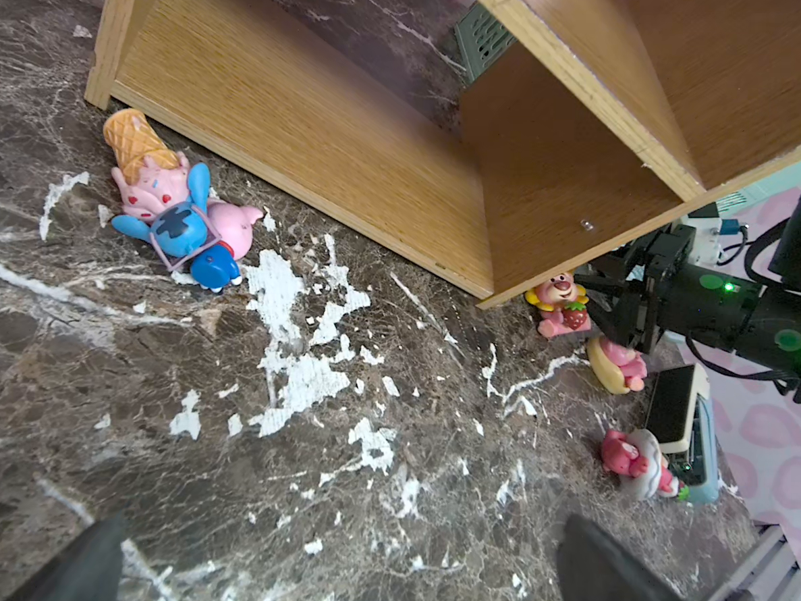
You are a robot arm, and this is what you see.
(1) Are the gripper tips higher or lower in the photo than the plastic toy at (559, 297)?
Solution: Lower
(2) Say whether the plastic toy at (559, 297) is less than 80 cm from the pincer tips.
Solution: Yes
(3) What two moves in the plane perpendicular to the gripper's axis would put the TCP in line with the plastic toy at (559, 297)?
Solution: Right by 20.1 cm, down by 11.2 cm
